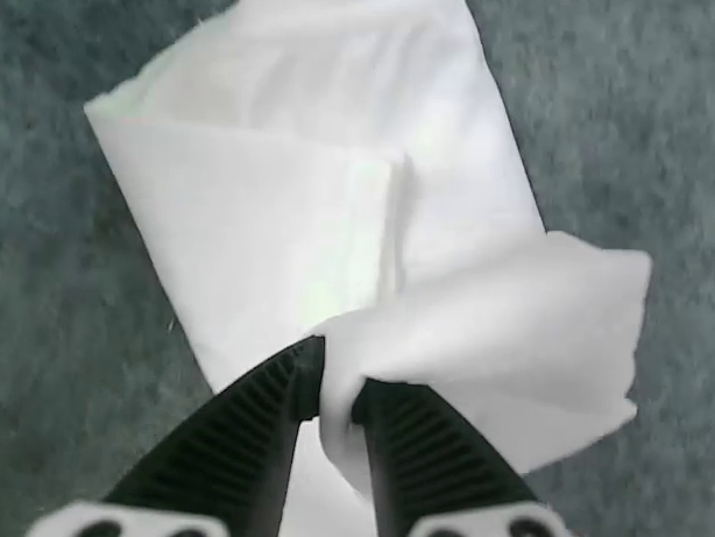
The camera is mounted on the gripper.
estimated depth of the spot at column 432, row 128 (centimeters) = 19
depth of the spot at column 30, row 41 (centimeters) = 17
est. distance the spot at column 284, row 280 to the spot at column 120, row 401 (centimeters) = 8
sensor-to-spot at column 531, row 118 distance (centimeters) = 20
